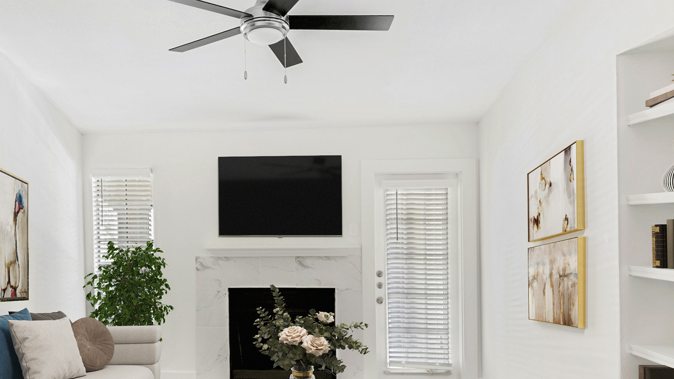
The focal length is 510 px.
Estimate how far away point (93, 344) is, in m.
3.312
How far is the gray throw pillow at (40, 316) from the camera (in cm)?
322.1
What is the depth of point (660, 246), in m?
2.123
